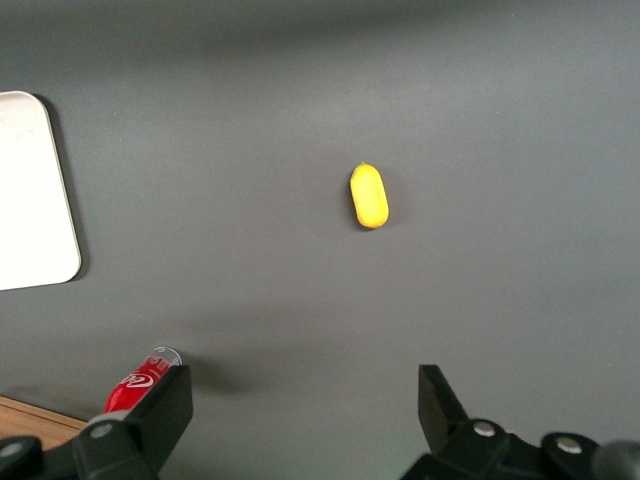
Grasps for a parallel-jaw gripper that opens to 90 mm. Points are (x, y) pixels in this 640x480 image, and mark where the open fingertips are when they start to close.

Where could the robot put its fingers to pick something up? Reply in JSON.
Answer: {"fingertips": [[345, 201], [389, 190]]}

